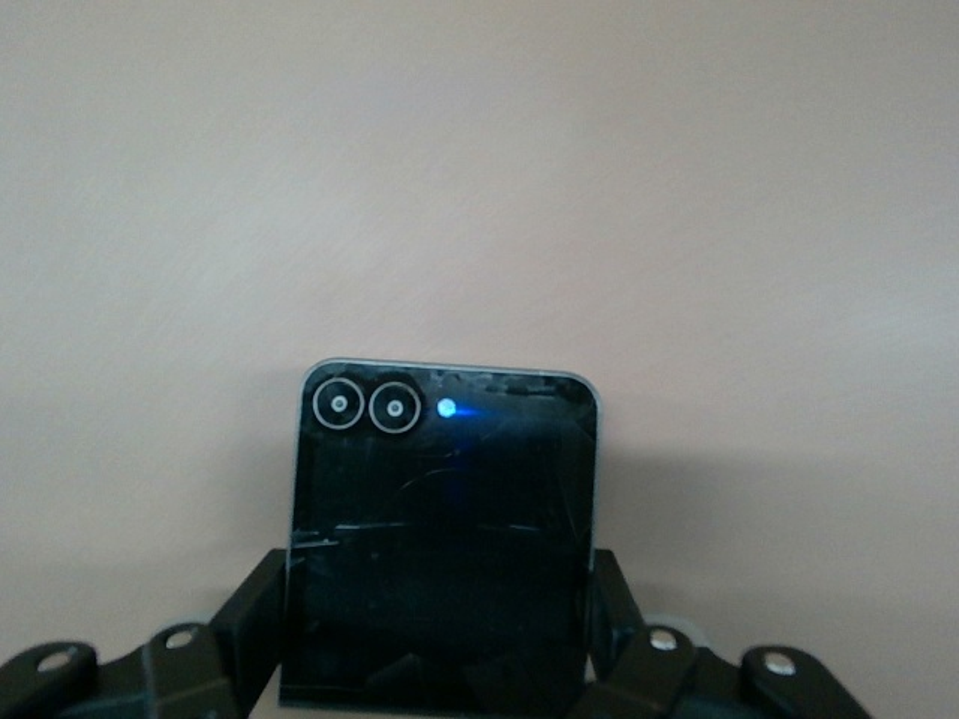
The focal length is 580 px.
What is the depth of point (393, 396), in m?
0.144
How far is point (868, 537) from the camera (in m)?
0.177
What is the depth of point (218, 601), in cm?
16.5
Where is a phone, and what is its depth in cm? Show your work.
Pixel: (441, 557)
Endpoints: (291, 530), (591, 548)
Size in pixels = √((591 - 291)² + (548 - 530)²) = 301 px
True size ≈ 7.4 cm
Depth = focal length · true size / size in pixels = 580 · 7.4 / 301 = 14.3 cm
